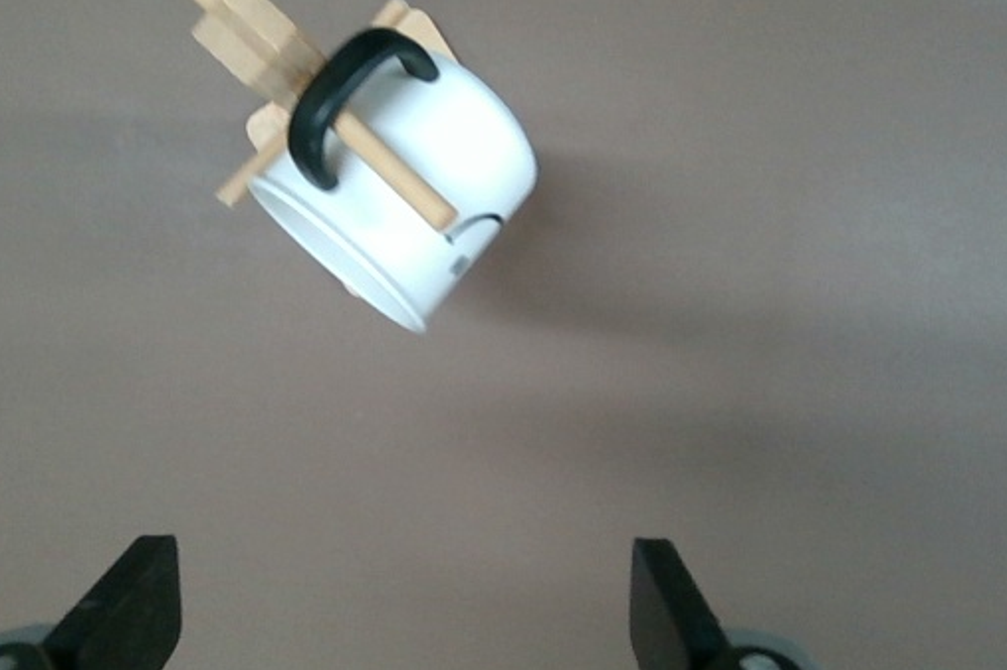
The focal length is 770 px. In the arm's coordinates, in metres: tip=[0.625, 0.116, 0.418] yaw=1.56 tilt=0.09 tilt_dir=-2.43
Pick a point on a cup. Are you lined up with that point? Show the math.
Cup: pixel (468, 151)
Going straight down, the gripper lands at: (475, 361)
Error right in the image ≈ 0.009 m
Error up in the image ≈ 0.114 m
Image right, in the arm's axes = (cos(yaw), sin(yaw)) = (cos(1.56), sin(1.56)) = (0.011, 1.000)
Image up, in the arm's axes = (-sin(yaw), cos(yaw)) = (-1.000, 0.011)
Move = error right * image right + error up * image up = 0.009 * (0.011, 1.000) + 0.114 * (-1.000, 0.011) = (-0.114, 0.010) m
Target = tip + move = (0.625, 0.116) + (-0.114, 0.010) = (0.511, 0.126) m
Length of the move = sqrt((-0.114)^2 + 0.010^2) = 0.114 m
Lined up (within 0.02 m)? 0.114 >= 0.02, so no
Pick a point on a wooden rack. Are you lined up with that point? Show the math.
Wooden rack: pixel (260, 34)
Going straight down, the gripper lands at: (475, 361)
Error right in the image ≈ -0.055 m
Error up in the image ≈ 0.143 m
Image right, in the arm's axes = (cos(yaw), sin(yaw)) = (cos(1.56), sin(1.56)) = (0.011, 1.000)
Image up, in the arm's axes = (-sin(yaw), cos(yaw)) = (-1.000, 0.011)
Move = error right * image right + error up * image up = -0.055 * (0.011, 1.000) + 0.143 * (-1.000, 0.011) = (-0.144, -0.053) m
Target = tip + move = (0.625, 0.116) + (-0.144, -0.053) = (0.481, 0.063) m
Length of the move = sqrt((-0.144)^2 + (-0.053)^2) = 0.153 m
Lined up (within 0.02 m)? 0.153 >= 0.02, so no
